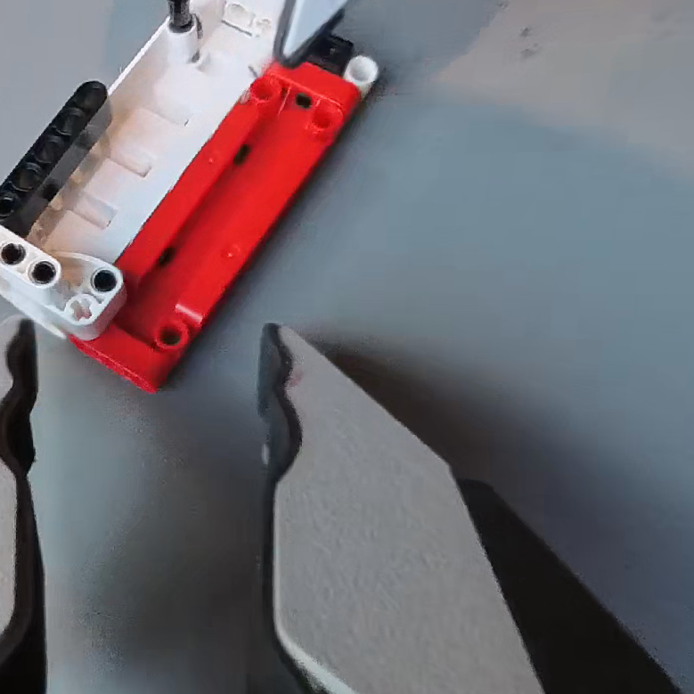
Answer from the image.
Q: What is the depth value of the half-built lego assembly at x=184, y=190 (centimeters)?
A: 15.9 centimeters
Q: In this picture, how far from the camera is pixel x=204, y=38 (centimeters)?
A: 17.5 centimeters
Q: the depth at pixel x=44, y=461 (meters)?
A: 0.143 meters
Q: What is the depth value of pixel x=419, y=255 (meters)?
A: 0.181 meters
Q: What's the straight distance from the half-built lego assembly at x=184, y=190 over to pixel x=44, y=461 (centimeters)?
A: 6.8 centimeters
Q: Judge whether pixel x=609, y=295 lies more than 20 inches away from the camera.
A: no
